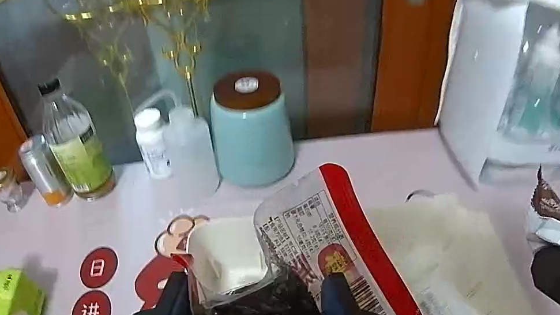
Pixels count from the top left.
Operator: How long is the teal canister at its longest point?
Robot: Probably 6.3 inches.
Operator: What's the actual width across the teal canister?
Robot: Looks like 4.0 inches.
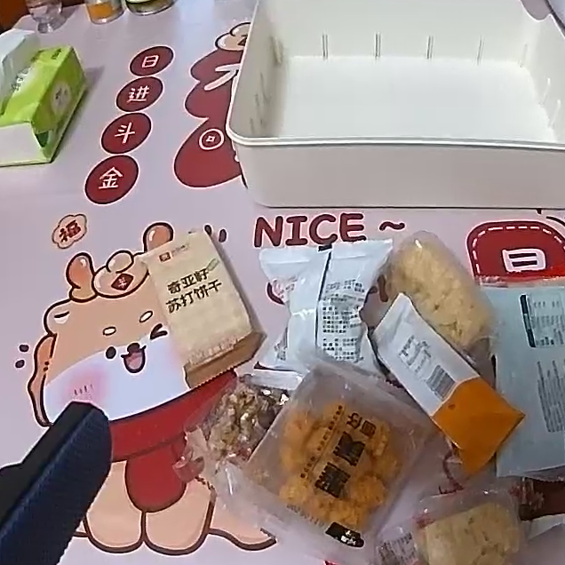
Operator: What's the actual width across the beige cracker packet at 205,315?
Robot: Looks like 2.4 inches.
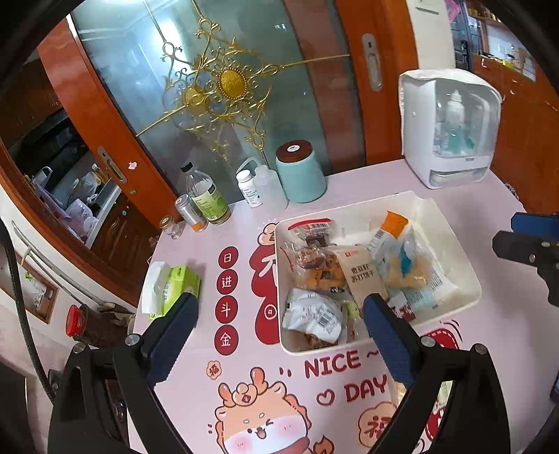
Operator: What's the actual width across the teal jar?
Robot: Looks like 4.0 inches.
